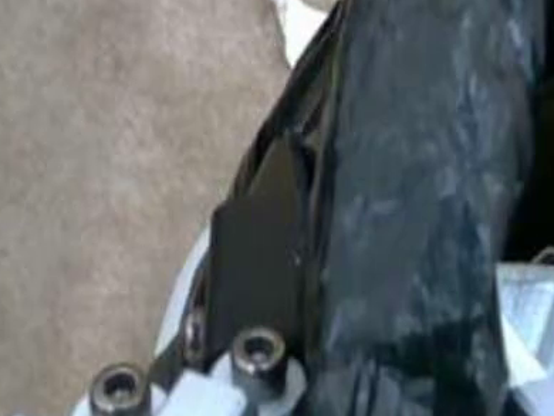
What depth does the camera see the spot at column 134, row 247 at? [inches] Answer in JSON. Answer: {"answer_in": 22.9}
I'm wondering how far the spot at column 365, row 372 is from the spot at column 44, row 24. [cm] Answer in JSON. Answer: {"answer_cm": 61.8}
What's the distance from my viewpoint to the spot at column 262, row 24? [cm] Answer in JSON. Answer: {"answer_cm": 71.6}
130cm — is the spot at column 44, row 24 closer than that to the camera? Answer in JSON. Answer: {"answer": true}
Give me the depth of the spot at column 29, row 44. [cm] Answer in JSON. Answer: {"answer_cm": 62.6}
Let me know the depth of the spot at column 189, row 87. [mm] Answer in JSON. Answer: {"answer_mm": 660}
